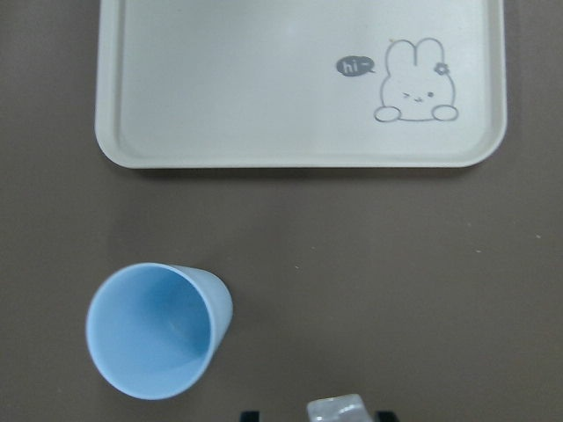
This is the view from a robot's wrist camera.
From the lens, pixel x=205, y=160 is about 12.5 inches away.
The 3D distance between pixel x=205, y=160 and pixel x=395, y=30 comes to 6.9 inches.
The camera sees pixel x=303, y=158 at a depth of 12.2 inches.
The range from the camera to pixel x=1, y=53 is 13.8 inches.
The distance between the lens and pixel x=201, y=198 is 12.5 inches.
